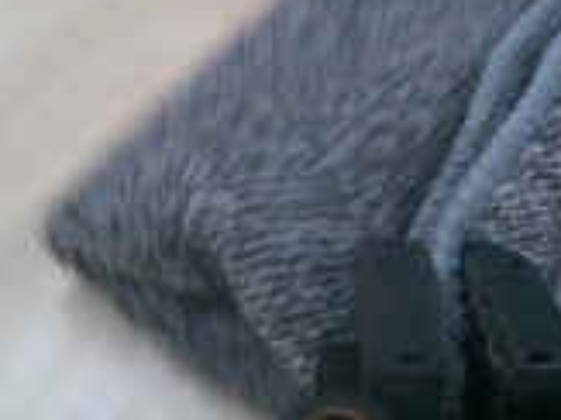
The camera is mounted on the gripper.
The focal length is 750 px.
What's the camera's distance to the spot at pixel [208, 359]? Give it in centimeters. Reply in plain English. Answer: The depth of the spot at pixel [208, 359] is 11.5 cm.
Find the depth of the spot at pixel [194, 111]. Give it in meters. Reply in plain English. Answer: Along the camera's viewing axis, the spot at pixel [194, 111] is 0.146 m out.
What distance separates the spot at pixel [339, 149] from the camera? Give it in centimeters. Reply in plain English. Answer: From the lens, the spot at pixel [339, 149] is about 12.5 cm away.
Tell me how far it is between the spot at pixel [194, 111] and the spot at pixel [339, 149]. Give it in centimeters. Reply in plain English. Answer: The actual distance between the spot at pixel [194, 111] and the spot at pixel [339, 149] is close to 3.4 cm.
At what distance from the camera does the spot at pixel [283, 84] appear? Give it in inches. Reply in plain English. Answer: From the lens, the spot at pixel [283, 84] is about 5.7 in away.
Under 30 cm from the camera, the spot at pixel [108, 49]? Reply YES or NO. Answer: YES
